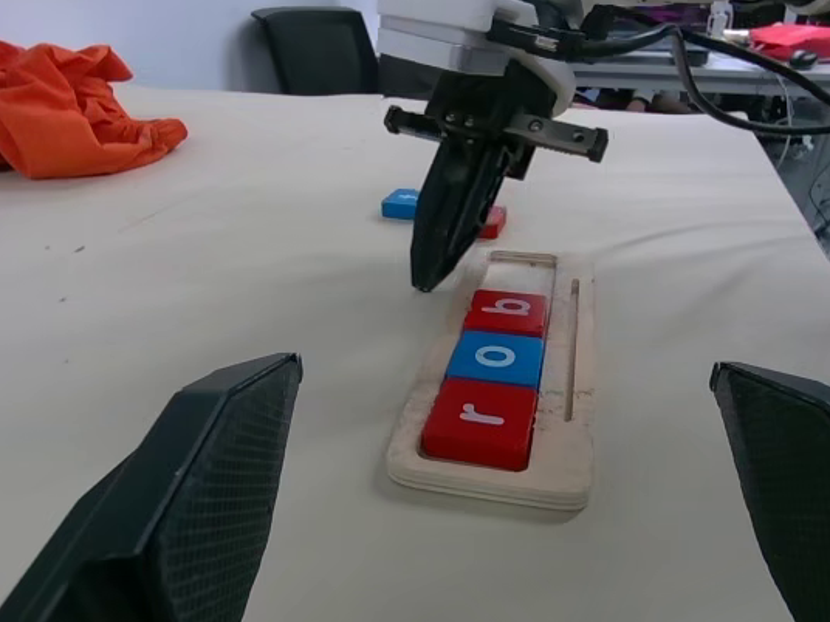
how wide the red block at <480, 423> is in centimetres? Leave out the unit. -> 3.0
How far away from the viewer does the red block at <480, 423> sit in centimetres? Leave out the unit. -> 17.9
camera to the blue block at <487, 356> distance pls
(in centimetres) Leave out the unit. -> 21.1
